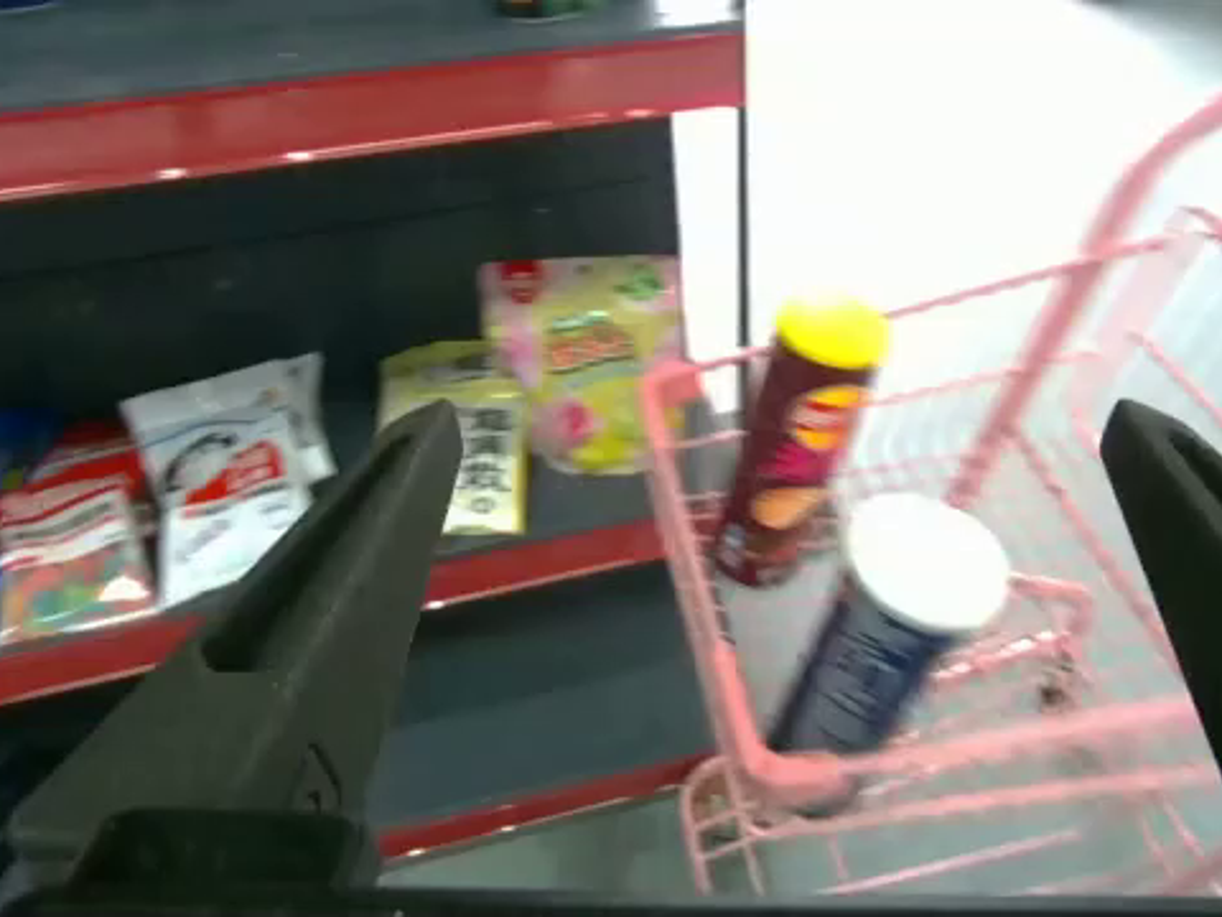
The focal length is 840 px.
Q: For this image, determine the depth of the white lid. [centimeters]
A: 32.0
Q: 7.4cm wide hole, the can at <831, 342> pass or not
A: yes
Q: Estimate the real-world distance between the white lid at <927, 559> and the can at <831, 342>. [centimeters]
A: 16.7
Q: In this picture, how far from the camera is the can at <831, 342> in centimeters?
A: 45.1
